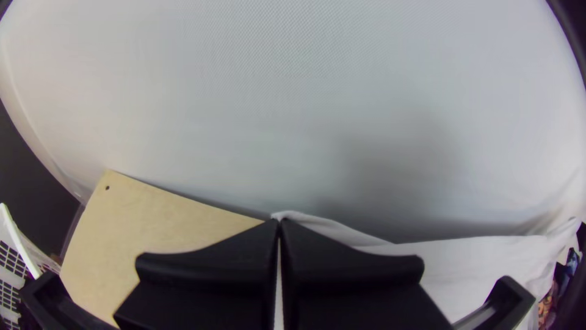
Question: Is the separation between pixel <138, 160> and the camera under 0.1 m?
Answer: No

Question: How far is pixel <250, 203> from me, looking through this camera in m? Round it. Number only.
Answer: 0.23

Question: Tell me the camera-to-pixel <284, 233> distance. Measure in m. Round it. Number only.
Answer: 0.08

